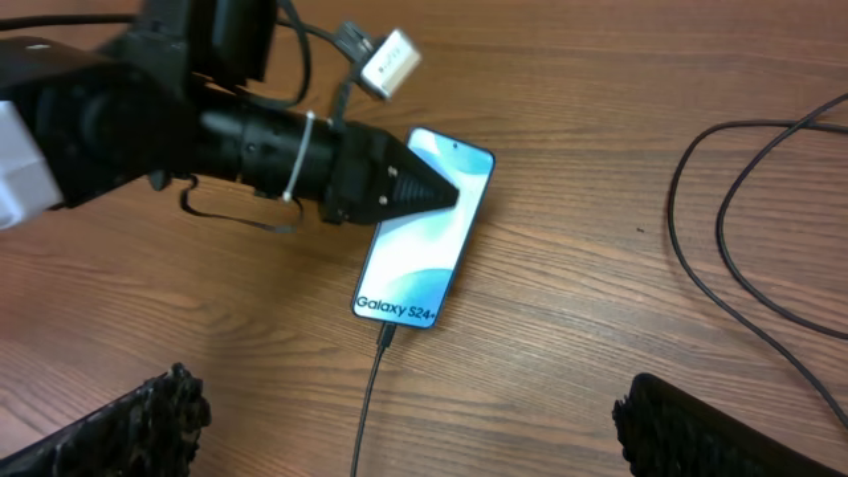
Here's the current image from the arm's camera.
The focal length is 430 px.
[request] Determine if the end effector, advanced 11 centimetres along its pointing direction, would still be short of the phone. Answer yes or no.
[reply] yes
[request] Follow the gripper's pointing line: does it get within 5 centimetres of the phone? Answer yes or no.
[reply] no
